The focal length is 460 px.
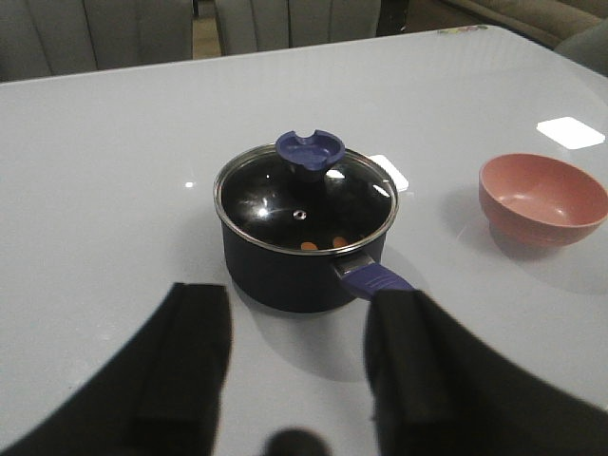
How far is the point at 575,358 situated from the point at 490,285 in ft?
0.313

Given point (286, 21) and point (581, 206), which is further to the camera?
point (286, 21)

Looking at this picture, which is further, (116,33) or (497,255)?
(116,33)

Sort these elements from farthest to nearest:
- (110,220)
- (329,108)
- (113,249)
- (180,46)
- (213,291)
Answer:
(180,46), (329,108), (110,220), (113,249), (213,291)

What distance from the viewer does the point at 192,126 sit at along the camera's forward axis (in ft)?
2.280

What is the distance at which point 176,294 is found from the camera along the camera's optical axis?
4.07 inches

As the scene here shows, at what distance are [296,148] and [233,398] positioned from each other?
212 millimetres

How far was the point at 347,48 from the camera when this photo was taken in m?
0.954

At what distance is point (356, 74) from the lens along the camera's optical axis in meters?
0.864

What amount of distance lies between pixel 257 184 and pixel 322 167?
0.075 meters

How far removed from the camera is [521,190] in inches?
21.98

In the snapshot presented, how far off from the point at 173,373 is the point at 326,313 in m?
0.363

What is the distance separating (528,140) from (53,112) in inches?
28.12

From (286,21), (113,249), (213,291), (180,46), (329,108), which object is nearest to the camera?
(213,291)

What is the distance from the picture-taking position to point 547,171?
545 mm

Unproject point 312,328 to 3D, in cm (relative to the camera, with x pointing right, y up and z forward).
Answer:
(0.7, -11.0, 42.3)

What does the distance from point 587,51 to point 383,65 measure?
0.426m

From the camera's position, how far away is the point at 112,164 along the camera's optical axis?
0.609 metres

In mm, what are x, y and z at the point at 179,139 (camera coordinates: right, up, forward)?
(-179, 96, 665)

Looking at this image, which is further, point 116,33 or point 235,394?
point 116,33

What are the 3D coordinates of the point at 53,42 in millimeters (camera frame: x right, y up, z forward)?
(-624, 409, 1167)

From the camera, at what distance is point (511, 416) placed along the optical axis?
0.070 metres

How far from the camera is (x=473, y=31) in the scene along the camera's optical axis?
1.068 meters
